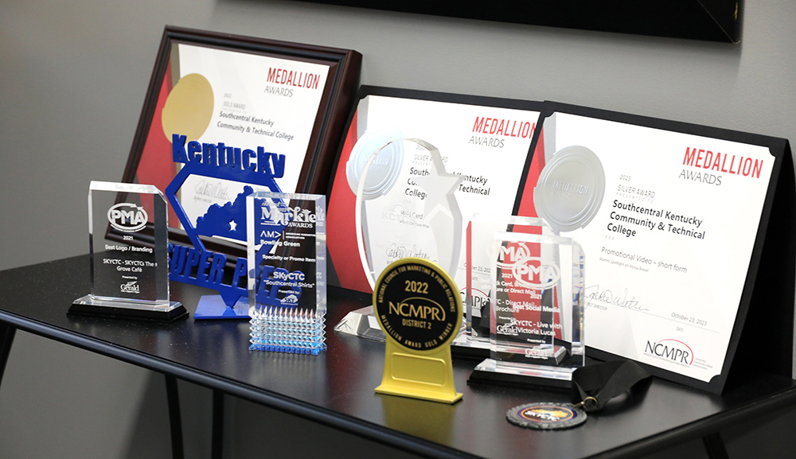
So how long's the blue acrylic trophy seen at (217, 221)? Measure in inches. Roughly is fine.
Approx. 7 in.

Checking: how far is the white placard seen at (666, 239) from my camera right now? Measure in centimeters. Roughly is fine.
Approx. 100 cm.

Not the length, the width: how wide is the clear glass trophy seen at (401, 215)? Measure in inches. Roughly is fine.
Approx. 4 in.

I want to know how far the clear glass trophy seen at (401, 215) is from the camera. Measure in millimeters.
Approx. 1103 mm.

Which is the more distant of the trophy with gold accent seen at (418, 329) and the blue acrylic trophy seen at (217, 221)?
The blue acrylic trophy.

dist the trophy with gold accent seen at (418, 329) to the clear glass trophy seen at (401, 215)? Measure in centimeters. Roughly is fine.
Approx. 21 cm.

